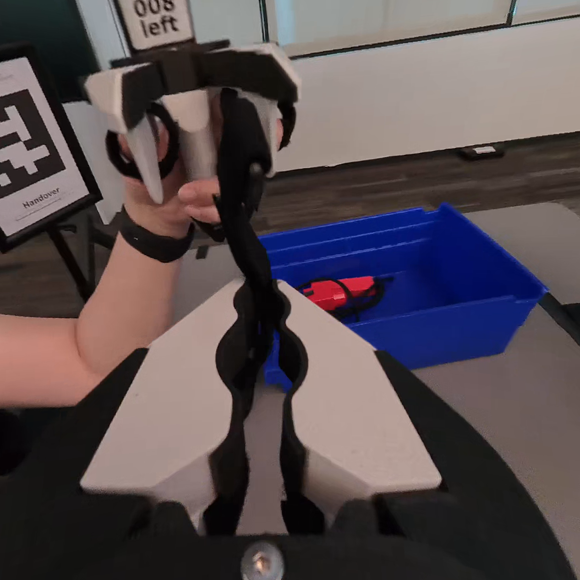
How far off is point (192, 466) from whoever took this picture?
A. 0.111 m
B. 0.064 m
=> B. 0.064 m
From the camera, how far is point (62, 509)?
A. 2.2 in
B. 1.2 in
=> A. 2.2 in
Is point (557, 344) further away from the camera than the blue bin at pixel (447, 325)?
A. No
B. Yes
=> B. Yes
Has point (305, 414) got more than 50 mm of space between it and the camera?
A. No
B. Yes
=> B. Yes
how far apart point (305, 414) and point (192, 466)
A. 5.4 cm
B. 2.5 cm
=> B. 2.5 cm
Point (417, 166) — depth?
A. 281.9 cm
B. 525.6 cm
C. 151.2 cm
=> A. 281.9 cm
